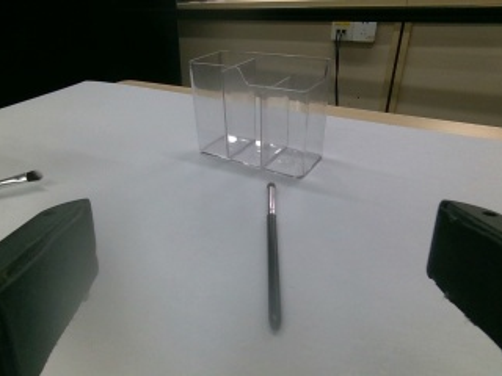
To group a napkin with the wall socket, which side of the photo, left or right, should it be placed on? right
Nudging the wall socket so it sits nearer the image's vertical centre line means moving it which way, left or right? left
